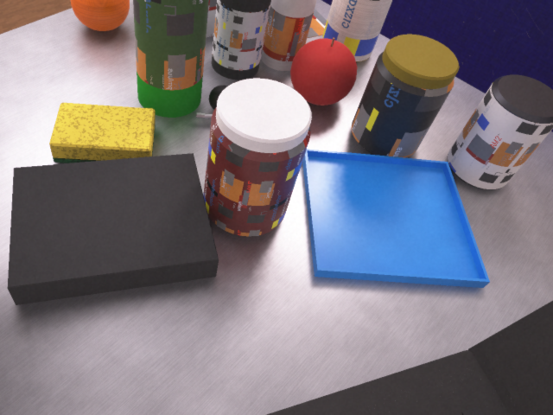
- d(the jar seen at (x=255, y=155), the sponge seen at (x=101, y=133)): 19.5 centimetres.
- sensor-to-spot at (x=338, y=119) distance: 61.8 centimetres.
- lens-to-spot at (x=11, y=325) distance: 38.7 centimetres.
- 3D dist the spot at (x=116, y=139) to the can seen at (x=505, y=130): 39.5 centimetres.
